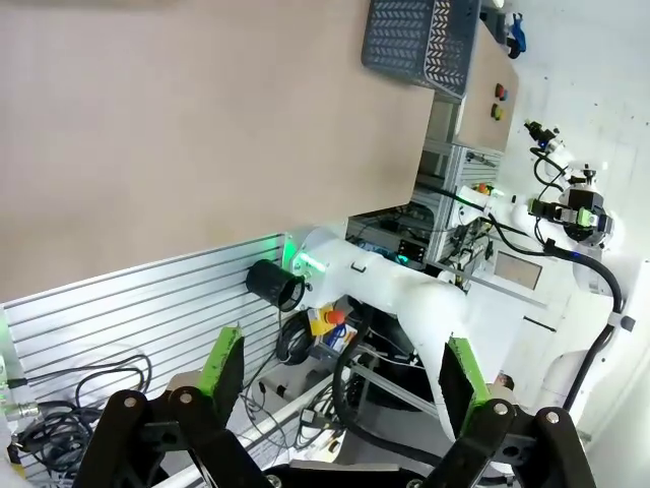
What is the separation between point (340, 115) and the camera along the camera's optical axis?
23.83 inches

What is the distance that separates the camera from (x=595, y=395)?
306.0 centimetres

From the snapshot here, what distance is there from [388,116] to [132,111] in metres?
0.531

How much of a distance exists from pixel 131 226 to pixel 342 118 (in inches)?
15.60

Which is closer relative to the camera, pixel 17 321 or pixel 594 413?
pixel 17 321

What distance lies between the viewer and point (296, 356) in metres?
0.996

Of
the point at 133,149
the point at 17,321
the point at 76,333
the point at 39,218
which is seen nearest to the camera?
the point at 39,218

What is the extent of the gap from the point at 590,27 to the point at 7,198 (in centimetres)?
426.6

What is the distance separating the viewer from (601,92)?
101.48 inches

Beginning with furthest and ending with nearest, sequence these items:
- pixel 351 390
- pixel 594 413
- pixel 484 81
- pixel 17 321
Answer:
pixel 594 413
pixel 484 81
pixel 351 390
pixel 17 321

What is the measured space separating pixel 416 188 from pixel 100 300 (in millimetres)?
1662

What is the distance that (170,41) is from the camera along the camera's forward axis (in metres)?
0.332

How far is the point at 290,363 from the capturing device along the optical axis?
1001 mm

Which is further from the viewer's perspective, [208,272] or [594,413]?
[594,413]

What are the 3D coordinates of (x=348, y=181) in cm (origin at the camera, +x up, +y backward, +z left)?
(12.9, -69.5, -4.6)

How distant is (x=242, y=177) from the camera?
49.0 centimetres

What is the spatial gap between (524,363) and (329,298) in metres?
3.607

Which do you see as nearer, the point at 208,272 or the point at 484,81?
the point at 208,272

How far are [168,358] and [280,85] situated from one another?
549 millimetres

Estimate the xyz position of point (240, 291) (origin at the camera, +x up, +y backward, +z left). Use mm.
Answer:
(-91, -779, 183)

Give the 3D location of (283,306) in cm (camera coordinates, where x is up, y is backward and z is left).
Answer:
(-12.0, -76.5, 8.6)

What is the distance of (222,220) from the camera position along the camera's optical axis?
1.611 ft

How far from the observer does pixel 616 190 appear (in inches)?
105.99
